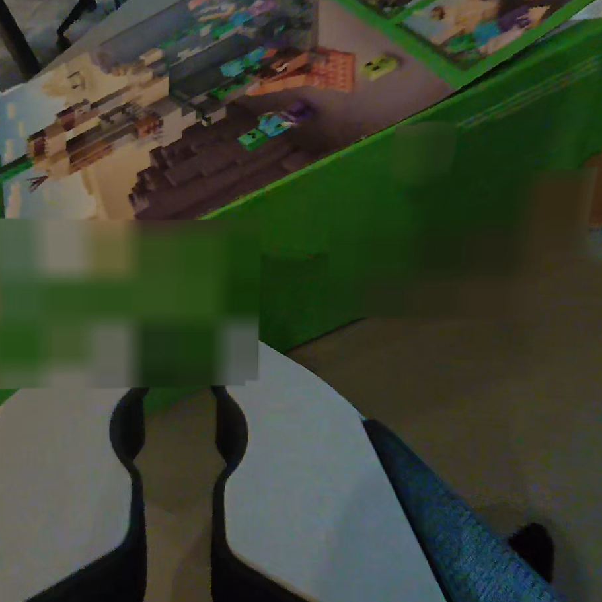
Q1. Report the depth value at the spot at (334, 496).
A1. roughly 7.9 centimetres

Q2. The spot at (24, 52) closer than the spot at (112, 30)? (yes/no)
A2. no

Q3. How far into the scene is the spot at (200, 479), counting from the camera?
A3. roughly 21.8 centimetres

Q4. i need the depth for the spot at (462, 51)
A4. roughly 21.1 centimetres

